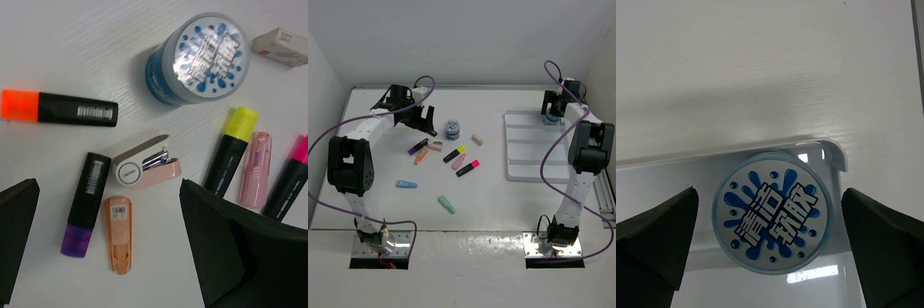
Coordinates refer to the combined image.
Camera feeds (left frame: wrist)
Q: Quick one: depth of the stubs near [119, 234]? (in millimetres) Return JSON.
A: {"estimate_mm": 254}
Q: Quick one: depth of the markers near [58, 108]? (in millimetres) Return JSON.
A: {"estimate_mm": 224}
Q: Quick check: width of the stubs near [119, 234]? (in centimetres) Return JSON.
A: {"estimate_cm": 2.5}
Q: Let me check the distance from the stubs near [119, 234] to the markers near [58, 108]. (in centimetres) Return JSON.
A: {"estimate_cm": 13.8}
